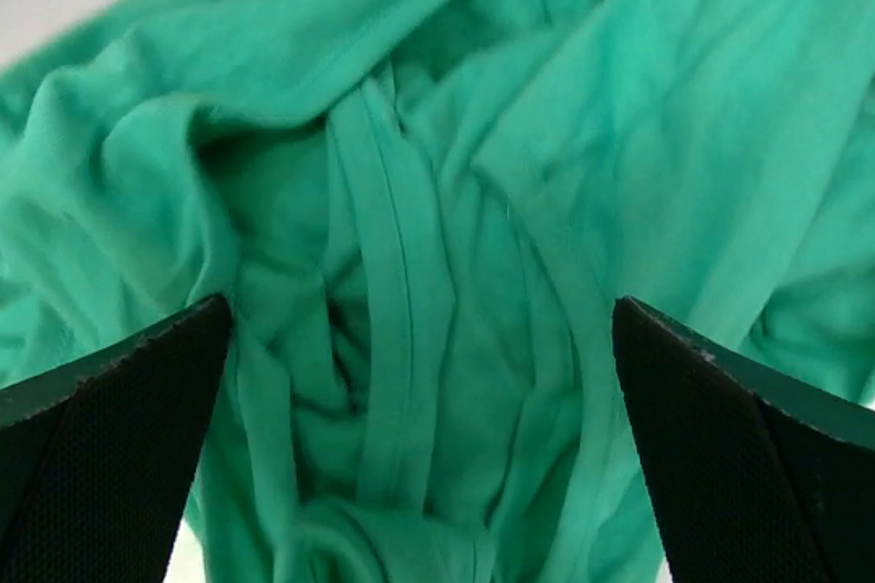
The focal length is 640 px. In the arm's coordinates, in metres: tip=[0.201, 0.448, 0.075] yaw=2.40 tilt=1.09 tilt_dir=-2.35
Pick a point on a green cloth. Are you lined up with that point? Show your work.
Green cloth: pixel (532, 94)
Where the gripper would land if lowered vertically: (415, 314)
Offset right in the image ≈ 0.029 m
Offset up in the image ≈ 0.054 m
Image right, in the arm's axes = (cos(yaw), sin(yaw)) = (cos(2.40), sin(2.40)) = (-0.737, 0.675)
Image up, in the arm's axes = (-sin(yaw), cos(yaw)) = (-0.675, -0.737)
Move = offset right * image right + offset up * image up = 0.029 * (-0.737, 0.675) + 0.054 * (-0.675, -0.737) = (-0.058, -0.020) m
Target = tip + move = (0.201, 0.448) + (-0.058, -0.020) = (0.143, 0.428) m
Distance to move = sqrt((-0.058)^2 + (-0.020)^2) = 0.061 m
Lined up (within 0.02 m)? 0.061 >= 0.02, so no
